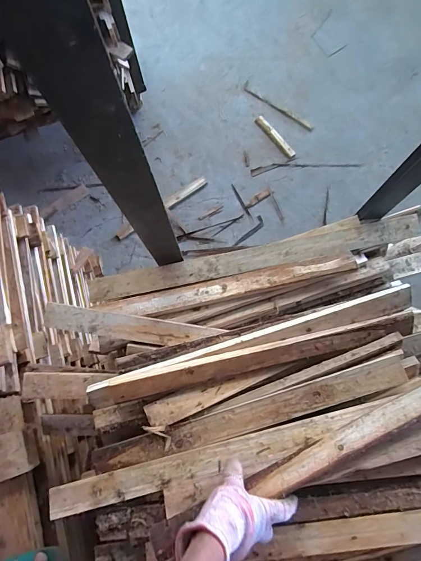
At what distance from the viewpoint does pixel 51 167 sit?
67.56 inches

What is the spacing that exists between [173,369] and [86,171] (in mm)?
1446

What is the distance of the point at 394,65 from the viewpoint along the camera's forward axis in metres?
1.837

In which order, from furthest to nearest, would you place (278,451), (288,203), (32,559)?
(288,203) → (32,559) → (278,451)

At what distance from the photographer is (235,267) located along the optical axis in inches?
25.29

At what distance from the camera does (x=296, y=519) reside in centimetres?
51.4

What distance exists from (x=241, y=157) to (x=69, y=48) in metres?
1.621

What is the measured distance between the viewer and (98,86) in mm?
229

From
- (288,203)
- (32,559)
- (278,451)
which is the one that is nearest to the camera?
(278,451)

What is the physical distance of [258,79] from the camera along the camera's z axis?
182.5 centimetres

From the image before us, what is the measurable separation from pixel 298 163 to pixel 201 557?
1672mm

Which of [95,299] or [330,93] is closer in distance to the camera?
[95,299]

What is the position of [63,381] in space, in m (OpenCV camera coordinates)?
(-0.244, 0.167, 0.592)

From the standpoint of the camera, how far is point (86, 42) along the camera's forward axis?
199mm

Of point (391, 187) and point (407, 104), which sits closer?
point (391, 187)

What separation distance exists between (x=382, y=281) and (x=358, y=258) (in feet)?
0.207

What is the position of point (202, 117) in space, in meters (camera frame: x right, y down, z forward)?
(-0.041, -0.814, 1.784)

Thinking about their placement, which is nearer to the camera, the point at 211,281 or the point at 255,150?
the point at 211,281

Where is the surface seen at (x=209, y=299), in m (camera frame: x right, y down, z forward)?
(-0.001, 0.034, 0.628)

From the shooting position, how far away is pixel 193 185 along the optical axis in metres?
1.711

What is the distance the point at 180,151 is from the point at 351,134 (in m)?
0.857

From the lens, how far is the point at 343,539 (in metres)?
0.511

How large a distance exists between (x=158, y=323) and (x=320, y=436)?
30.4cm
